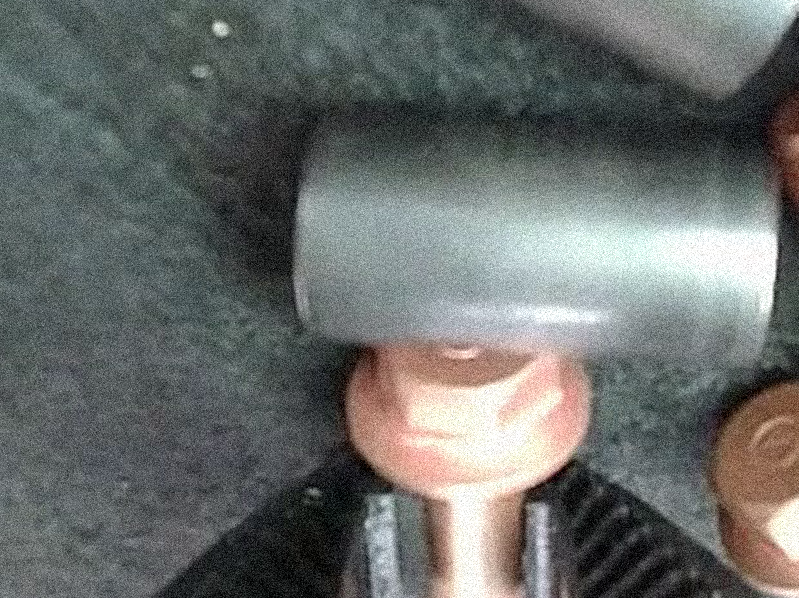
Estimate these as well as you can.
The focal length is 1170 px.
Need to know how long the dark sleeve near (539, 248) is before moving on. about 3.9 cm
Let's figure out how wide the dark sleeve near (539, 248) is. about 1.9 cm
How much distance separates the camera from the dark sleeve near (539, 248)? about 9.4 cm
